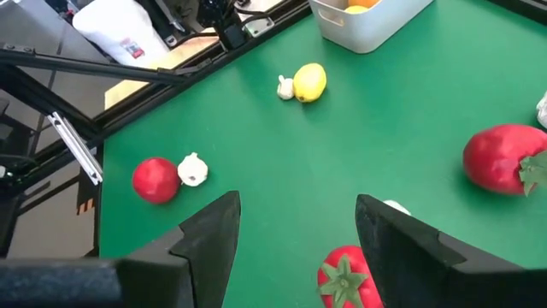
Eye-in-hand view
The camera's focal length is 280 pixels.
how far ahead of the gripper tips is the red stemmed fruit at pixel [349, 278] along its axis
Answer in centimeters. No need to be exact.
Approx. 9 cm
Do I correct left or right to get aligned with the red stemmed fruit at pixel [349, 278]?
Right
